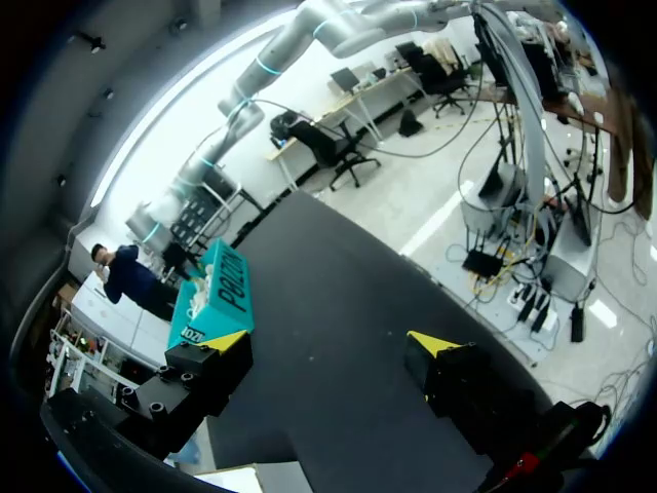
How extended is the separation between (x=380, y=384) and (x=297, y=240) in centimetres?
53.2

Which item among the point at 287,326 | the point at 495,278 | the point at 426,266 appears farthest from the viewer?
the point at 426,266

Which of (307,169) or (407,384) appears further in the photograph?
(307,169)

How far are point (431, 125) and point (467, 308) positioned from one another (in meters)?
2.515

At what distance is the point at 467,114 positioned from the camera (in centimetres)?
198.7

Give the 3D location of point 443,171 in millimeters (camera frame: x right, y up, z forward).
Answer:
(1031, 727, 1658)

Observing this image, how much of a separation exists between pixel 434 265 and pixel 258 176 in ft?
9.214

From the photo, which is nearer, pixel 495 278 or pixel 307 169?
pixel 495 278

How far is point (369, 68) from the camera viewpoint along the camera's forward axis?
2719mm

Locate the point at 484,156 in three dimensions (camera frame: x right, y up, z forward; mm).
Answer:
(1390, 856, 1442)

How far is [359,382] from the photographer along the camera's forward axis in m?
0.313

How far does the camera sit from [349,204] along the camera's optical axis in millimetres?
2194

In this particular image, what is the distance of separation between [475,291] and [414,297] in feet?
2.407

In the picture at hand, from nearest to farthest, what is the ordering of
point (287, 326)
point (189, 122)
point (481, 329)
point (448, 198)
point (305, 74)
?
point (481, 329) < point (287, 326) < point (448, 198) < point (189, 122) < point (305, 74)

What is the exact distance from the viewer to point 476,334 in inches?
9.86

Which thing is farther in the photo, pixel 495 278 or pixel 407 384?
pixel 495 278

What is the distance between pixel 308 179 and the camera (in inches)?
133.81

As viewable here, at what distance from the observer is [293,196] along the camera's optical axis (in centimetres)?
102.7

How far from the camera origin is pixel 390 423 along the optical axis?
0.780ft

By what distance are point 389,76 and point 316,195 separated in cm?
233.2

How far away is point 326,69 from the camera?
100.37 inches

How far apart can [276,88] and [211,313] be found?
3292mm

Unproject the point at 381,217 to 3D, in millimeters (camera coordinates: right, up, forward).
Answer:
(441, 293, 1784)
